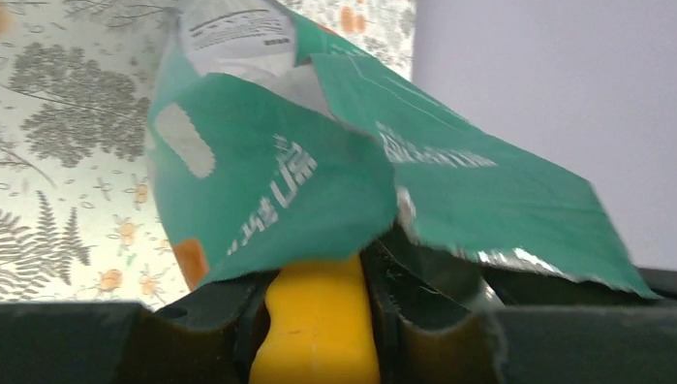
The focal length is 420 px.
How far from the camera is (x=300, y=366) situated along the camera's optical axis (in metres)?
0.071

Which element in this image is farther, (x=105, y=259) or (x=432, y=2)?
(x=432, y=2)

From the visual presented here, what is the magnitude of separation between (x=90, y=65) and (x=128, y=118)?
50 millimetres

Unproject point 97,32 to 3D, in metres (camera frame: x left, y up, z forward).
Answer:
(0.190, 0.125, 0.317)

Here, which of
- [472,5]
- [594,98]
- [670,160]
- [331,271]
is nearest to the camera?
[331,271]

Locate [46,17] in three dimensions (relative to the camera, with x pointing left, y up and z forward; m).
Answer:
(0.210, 0.125, 0.286)

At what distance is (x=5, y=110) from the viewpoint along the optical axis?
0.893 feet

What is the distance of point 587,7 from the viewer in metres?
0.688

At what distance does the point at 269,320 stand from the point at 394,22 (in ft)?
2.444

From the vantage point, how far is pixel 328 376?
0.231ft

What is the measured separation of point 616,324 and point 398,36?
0.788 m

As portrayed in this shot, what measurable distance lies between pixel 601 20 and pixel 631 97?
0.443ft

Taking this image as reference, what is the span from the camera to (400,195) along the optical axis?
0.367ft

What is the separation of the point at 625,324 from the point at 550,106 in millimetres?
791

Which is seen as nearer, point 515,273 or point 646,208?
point 515,273

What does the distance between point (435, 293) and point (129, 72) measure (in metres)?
0.342

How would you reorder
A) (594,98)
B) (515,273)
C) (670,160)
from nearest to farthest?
(515,273) → (670,160) → (594,98)

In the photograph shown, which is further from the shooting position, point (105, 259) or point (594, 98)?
point (594, 98)

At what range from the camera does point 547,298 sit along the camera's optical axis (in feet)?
0.486

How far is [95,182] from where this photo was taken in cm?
32.8

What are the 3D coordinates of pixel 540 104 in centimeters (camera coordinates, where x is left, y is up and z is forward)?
(-35.6, 15.5, 73.6)

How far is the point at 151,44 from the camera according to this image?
1.168 ft

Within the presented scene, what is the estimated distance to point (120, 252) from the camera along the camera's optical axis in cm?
35.4
